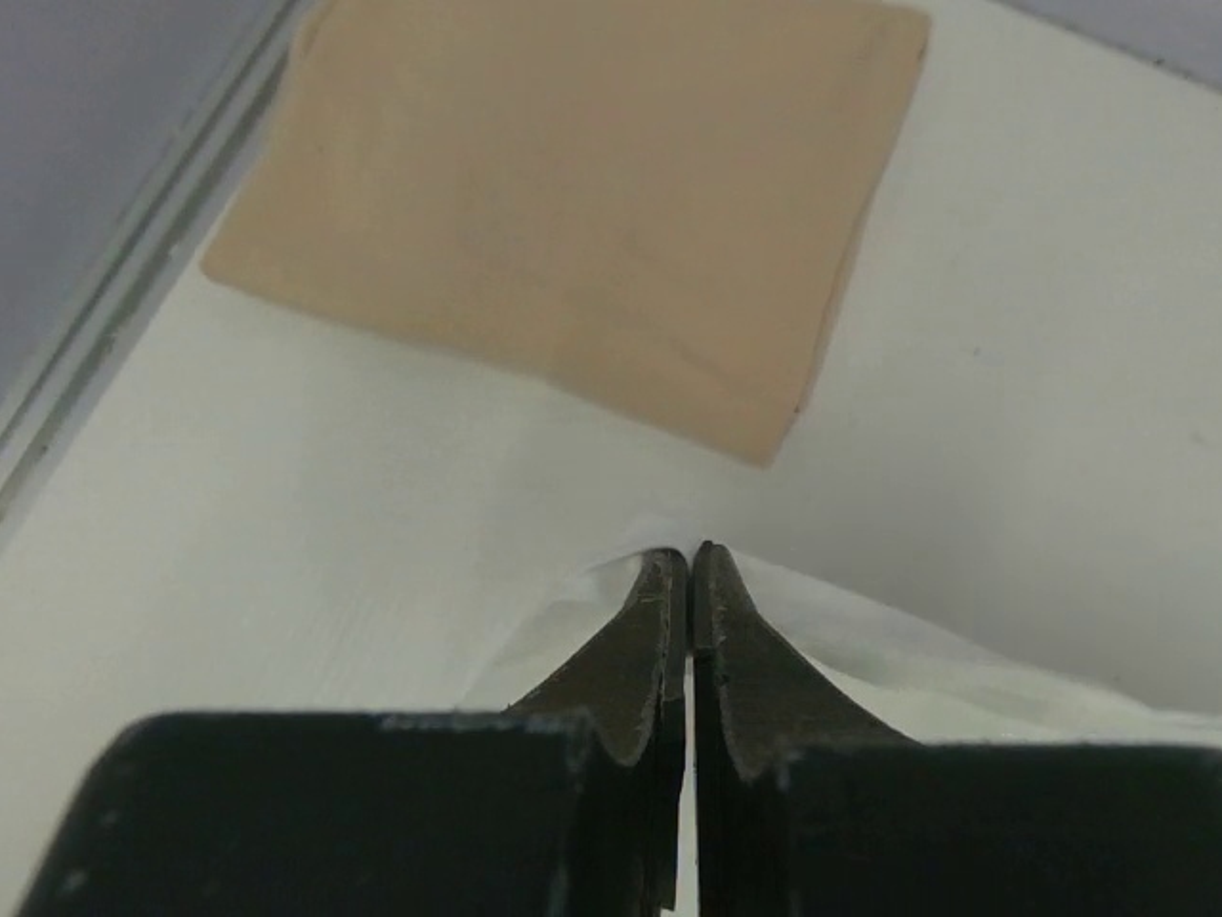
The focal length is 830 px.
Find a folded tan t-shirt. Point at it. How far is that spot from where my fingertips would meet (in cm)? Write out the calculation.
Where the fingertips would meet: at (690, 563), depth ~ 14.9 cm
Folded tan t-shirt: at (581, 191), depth ~ 35.4 cm
Forward = object depth - fingertip depth = 35.4 - 14.9 = 20.5 cm
Right of the fingertips ~ -4.9 cm
Down from the fingertips ~ -13.5 cm
Straight-line distance = sqrt(forward**2 + right**2 + down**2) = sqrt(20.5**2 + (-4.9)**2 + (-13.5)**2) = 25.0 cm
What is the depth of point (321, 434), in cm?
35.1
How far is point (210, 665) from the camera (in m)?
0.329
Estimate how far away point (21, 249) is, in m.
0.371
